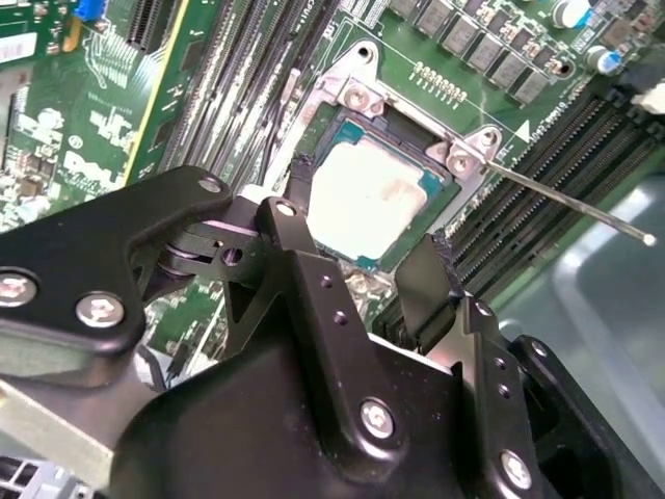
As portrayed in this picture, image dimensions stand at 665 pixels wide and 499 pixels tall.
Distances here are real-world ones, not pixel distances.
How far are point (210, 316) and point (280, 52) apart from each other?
0.443 feet

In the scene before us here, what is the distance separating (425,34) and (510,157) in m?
0.06

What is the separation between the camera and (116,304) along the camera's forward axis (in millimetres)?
62

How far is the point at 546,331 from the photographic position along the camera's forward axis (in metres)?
0.17

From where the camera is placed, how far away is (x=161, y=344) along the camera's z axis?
230 mm

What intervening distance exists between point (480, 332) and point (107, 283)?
0.09m

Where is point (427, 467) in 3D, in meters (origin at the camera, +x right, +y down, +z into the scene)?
(0.016, 0.036, 0.067)

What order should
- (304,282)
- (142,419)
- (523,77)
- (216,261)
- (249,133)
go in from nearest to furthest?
(142,419) → (304,282) → (216,261) → (523,77) → (249,133)

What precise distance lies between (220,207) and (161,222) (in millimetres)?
20

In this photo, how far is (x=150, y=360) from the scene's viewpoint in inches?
8.50

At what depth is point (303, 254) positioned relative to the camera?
8.9cm

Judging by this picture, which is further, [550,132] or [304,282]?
[550,132]

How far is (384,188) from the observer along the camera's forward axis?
0.16 m

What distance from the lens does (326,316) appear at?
75 mm

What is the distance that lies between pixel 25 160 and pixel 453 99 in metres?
0.17

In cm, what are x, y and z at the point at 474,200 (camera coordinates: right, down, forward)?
(5.9, -1.9, 16.9)

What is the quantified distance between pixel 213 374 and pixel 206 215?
0.04 meters

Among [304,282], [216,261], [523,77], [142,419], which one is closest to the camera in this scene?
[142,419]

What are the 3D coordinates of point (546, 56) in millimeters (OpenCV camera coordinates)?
(73, -65, 139)

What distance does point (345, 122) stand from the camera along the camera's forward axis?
0.494ft

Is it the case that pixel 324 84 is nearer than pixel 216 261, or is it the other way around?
pixel 216 261

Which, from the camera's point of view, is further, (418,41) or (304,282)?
(418,41)

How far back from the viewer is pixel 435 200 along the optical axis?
0.17 m
